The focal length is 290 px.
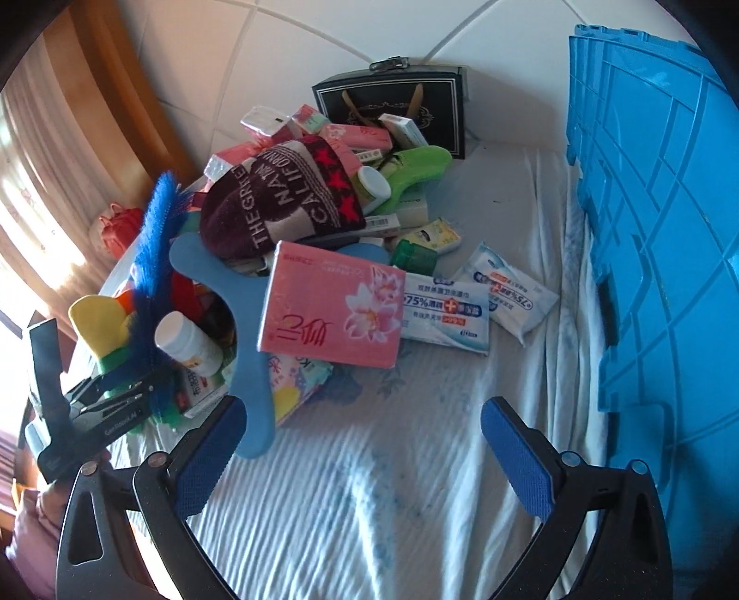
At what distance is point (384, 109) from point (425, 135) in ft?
0.272

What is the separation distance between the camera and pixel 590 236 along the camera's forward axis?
0.249 m

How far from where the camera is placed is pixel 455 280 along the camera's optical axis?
0.929ft

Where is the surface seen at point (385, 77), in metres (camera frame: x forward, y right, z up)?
(0.329, 0.039, 0.370)

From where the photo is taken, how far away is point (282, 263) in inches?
7.96

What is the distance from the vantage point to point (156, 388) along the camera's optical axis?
0.743 ft

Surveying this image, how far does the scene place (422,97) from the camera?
1.145ft

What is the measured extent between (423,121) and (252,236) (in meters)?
0.346

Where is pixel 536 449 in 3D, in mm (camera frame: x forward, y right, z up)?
(70, 55, -43)

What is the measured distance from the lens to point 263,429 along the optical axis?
0.218 meters

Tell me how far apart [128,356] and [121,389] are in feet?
0.134

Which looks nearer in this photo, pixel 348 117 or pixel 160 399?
pixel 160 399

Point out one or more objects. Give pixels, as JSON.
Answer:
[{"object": "blue plastic crate", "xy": [656, 231]}]

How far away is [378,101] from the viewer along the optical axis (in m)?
0.367

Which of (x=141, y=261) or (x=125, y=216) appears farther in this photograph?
(x=125, y=216)

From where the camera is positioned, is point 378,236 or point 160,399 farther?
point 378,236

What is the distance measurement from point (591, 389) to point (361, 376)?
0.216 meters

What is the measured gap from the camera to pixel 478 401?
0.217m
